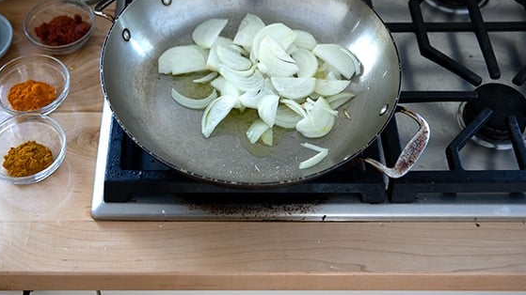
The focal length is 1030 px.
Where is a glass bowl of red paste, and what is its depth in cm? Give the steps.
Pixel: (59, 25)
Edge pixels: (23, 29), (94, 21)
Size in pixels = sqrt((94 - 23)**2 + (29 - 21)**2) = 71 px
True size ~ 8.4 cm
Distance = focal length * true size / size in pixels = 1030 * 8.4 / 71 = 121.9 cm
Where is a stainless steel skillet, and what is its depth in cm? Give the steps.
Pixel: (233, 3)
Edge pixels: (103, 51), (422, 118)
Size in pixels = sqrt((422 - 103)**2 + (118 - 51)**2) = 326 px
True size ~ 36.7 cm
Distance = focal length * true size / size in pixels = 1030 * 36.7 / 326 = 116.0 cm
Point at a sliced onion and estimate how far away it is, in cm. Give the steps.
Pixel: (183, 60)
Edge pixels: (158, 64), (206, 56)
Size in pixels = sqrt((206 - 158)**2 + (64 - 56)**2) = 49 px
True size ~ 5.5 cm
Distance = focal length * true size / size in pixels = 1030 * 5.5 / 49 = 115.6 cm
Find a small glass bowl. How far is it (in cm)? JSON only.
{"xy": [22, 135], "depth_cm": 113.4}
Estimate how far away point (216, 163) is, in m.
1.084
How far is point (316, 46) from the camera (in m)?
1.183
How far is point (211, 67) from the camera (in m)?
1.158
